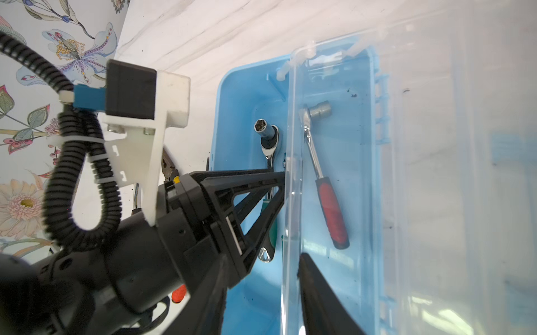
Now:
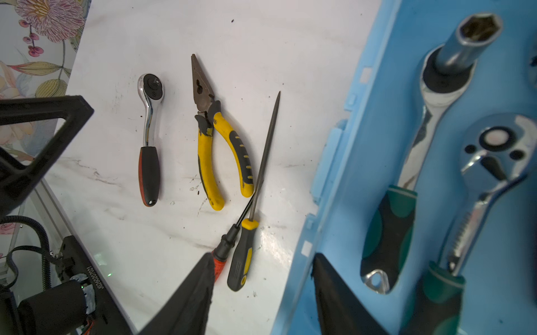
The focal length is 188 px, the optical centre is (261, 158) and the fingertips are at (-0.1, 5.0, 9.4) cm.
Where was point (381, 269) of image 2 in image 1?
[263, 247]
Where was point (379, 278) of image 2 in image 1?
[265, 253]
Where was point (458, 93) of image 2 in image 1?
[274, 148]
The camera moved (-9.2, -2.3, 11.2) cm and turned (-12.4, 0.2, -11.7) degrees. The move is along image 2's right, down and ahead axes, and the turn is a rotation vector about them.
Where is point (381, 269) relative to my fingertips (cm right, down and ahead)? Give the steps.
In image 1: (263, 247)
Lens distortion: small
Without the rotation = (263, 247) rotated by (12.4, -0.2, 11.7) degrees = (249, 200)
Disparity in x = 249 - 381 = -132 px
Pixels from centre = 249 - 261 = -12 px
Depth = (focal length * move right - pixels from centre * move ahead) / disparity = (188 * (-9.2) - (-12) * 11.2) / (-132) = (-1729.6 - (-134.4)) / (-132) = -1595.2 / (-132) = 12.1 cm
Right of the camera: about 7.7 cm
Down from the camera: about 6.7 cm
Offset = (right, down, depth) - fingertips = (7.7, 6.7, 12.1) - (-0.1, 5.0, 9.4) = (7.8, 1.7, 2.7) cm
If I closed now, would that point be between the fingertips? no
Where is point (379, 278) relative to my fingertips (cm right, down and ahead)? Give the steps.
In image 1: (265, 253)
Lens distortion: small
Without the rotation = (265, 253) rotated by (12.4, -0.2, 11.7) degrees = (250, 205)
Disparity in x = 250 - 379 = -129 px
Pixels from centre = 250 - 261 = -11 px
Depth = (focal length * move right - pixels from centre * move ahead) / disparity = (188 * (-9.2) - (-11) * 11.2) / (-129) = (-1729.6 - (-123.2)) / (-129) = -1606.4 / (-129) = 12.5 cm
Right of the camera: about 7.9 cm
Down from the camera: about 7.5 cm
Offset = (right, down, depth) - fingertips = (7.9, 7.5, 12.5) - (-0.1, 5.0, 9.4) = (8.0, 2.5, 3.1) cm
If I closed now, would that point be between the fingertips? no
